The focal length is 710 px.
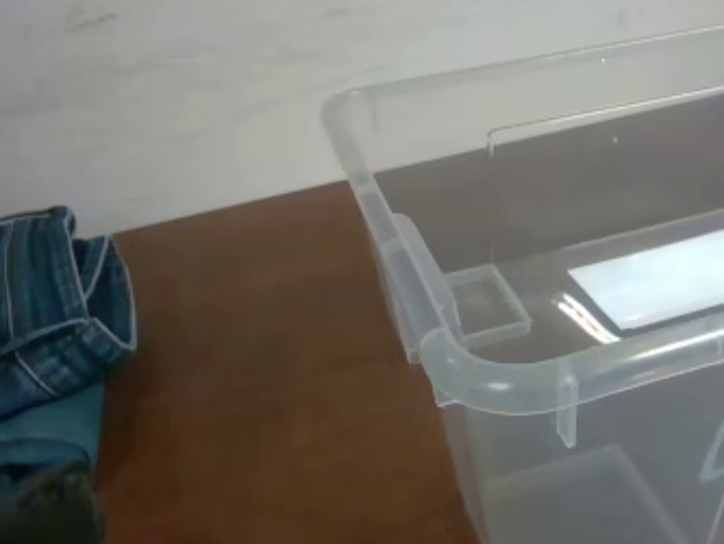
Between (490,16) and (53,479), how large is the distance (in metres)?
0.58

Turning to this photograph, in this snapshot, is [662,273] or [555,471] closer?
[555,471]

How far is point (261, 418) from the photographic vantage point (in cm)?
38.6

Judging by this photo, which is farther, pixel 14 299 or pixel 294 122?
pixel 294 122

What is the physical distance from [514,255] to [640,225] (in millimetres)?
94

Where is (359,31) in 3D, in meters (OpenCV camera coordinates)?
(-0.001, -0.200, 0.583)

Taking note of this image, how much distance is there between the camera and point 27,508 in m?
0.09

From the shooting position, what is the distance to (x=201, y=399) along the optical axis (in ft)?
1.34

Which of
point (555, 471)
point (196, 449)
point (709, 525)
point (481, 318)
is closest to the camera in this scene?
point (555, 471)

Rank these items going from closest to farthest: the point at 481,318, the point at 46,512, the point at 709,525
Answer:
the point at 46,512, the point at 709,525, the point at 481,318

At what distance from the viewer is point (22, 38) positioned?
53.5 centimetres

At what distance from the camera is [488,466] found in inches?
8.39

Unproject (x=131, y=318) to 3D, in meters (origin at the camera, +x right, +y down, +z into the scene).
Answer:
(-0.129, 0.026, 0.422)

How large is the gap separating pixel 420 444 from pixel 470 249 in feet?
0.49

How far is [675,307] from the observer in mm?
397

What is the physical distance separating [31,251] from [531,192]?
0.32 meters

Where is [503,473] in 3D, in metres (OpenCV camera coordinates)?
(0.043, 0.060, 0.211)

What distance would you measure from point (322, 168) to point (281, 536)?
377 millimetres

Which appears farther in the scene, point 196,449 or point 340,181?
point 340,181

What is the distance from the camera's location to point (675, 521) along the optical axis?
0.760ft

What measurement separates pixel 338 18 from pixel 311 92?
0.212 feet

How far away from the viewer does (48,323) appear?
400 millimetres

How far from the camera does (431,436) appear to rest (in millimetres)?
354
